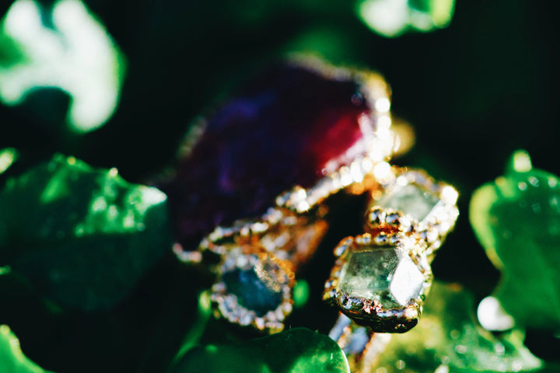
From the image, the width of the gemstone ring at pixel 290,189 is estimated at one inch.
By my estimate, the gold prong setting at pixel 379,280 is two inches from the camera.
The green gemstone at pixel 381,276 is at a depth of two inches.
